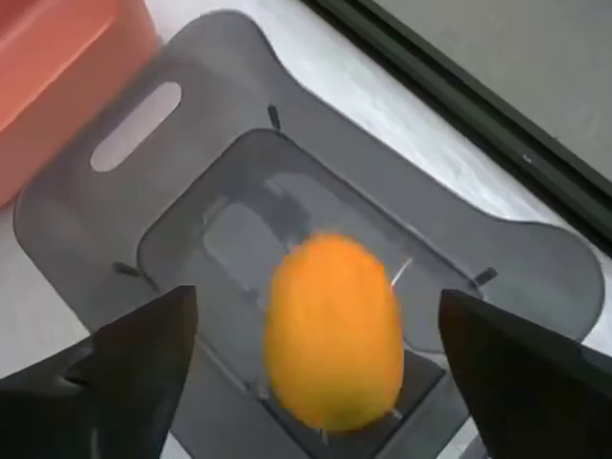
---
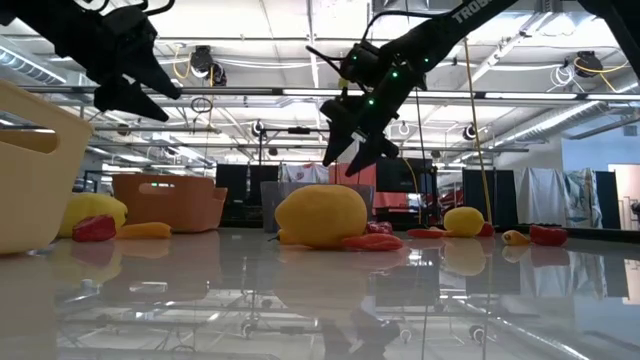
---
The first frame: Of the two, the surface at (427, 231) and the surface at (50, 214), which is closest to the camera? the surface at (50, 214)
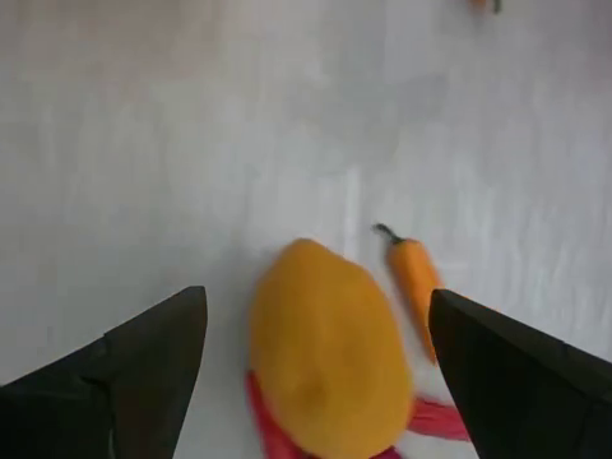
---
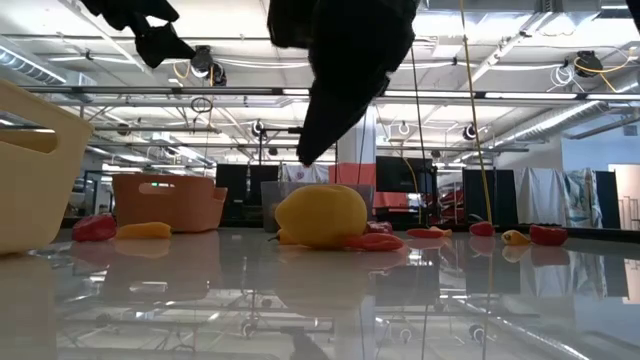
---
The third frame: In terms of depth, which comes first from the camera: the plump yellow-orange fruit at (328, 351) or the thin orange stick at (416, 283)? the plump yellow-orange fruit
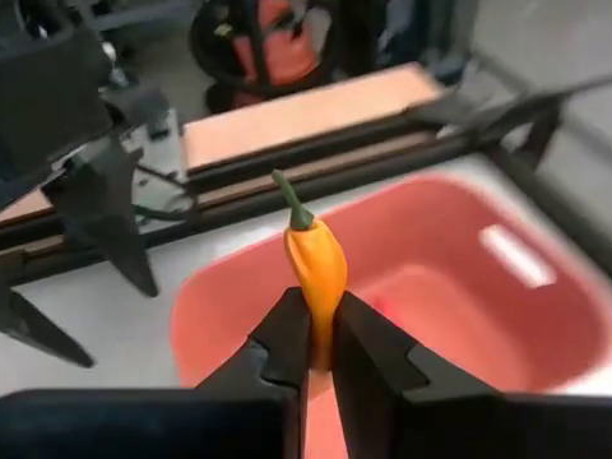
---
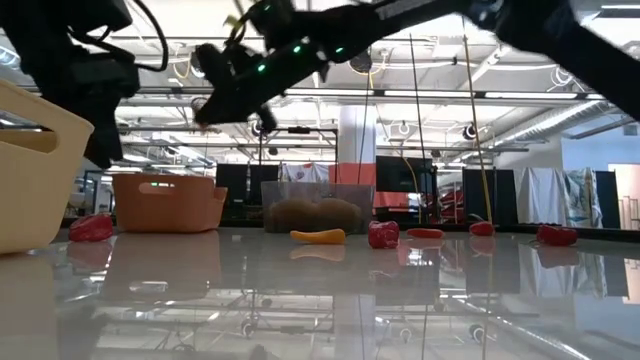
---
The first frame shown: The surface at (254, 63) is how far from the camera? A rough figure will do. about 20 cm
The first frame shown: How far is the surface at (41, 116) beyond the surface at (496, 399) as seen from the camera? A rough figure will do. about 15 cm
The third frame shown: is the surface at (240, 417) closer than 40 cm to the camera yes
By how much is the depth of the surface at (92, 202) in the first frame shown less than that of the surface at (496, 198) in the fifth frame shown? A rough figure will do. 18 cm
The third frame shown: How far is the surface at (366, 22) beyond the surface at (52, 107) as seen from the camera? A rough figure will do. about 3 cm
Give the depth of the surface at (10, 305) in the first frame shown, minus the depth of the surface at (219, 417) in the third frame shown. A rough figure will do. 7 cm
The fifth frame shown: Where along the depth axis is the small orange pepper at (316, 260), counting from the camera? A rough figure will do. about 10 cm
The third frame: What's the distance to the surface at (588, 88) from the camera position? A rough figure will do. about 21 cm
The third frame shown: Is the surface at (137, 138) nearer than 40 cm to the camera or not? yes
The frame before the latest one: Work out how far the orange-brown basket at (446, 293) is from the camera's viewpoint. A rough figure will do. about 30 cm
